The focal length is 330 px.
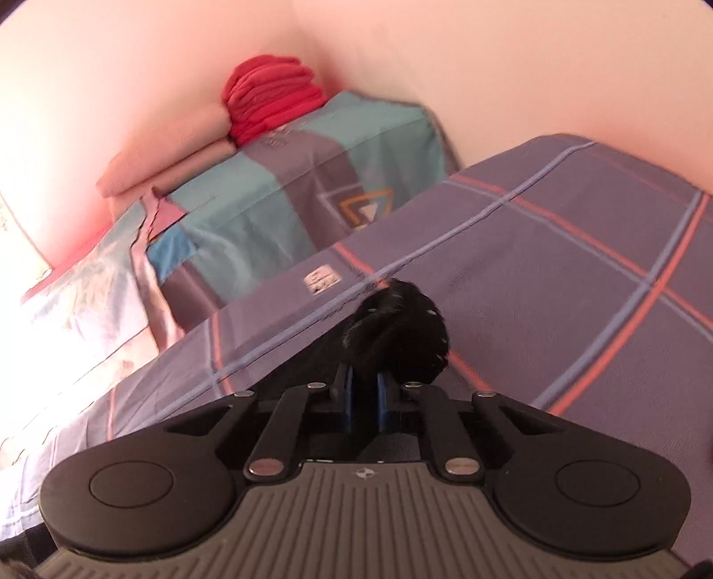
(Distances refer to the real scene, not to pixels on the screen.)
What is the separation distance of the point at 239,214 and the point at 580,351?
0.649 m

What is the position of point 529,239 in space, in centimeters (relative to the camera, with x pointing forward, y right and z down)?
(26.0, 14.2, -4.4)

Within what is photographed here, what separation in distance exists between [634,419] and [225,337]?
1.060ft

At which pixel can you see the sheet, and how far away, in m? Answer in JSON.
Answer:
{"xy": [557, 250], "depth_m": 0.243}

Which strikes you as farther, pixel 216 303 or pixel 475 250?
pixel 216 303

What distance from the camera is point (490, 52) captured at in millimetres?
468

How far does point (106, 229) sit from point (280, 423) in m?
1.332

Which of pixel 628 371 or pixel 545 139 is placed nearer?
pixel 628 371

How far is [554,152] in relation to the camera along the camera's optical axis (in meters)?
0.333

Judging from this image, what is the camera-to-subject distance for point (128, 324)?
60.1cm

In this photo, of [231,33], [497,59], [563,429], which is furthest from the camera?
[231,33]

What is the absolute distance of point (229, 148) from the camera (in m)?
0.919

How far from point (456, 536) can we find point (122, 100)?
4.639 ft

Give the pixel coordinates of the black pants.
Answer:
[401, 330]

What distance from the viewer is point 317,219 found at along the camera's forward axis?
0.730 m

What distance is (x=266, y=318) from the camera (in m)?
0.286

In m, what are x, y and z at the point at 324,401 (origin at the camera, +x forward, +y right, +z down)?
(0.093, -0.012, 0.033)

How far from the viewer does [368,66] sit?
0.840 meters

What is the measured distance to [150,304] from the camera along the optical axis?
616mm
